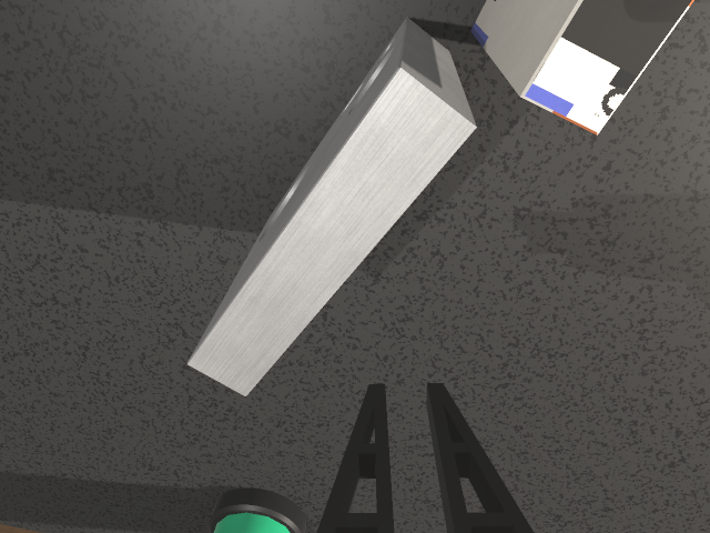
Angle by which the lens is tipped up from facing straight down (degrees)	32°
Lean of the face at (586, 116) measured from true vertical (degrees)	90°
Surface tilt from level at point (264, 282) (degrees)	0°
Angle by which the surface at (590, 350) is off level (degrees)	0°
